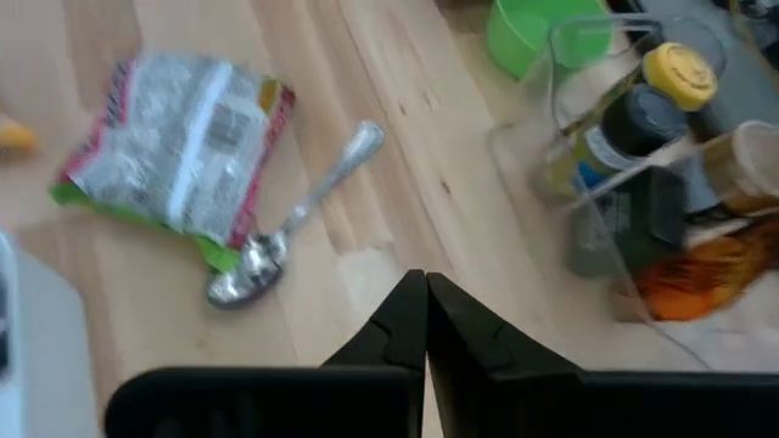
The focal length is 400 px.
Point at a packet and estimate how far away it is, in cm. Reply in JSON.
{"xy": [163, 168], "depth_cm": 22.8}
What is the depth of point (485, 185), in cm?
32.9
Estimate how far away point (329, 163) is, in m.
0.301
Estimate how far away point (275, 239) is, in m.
0.257
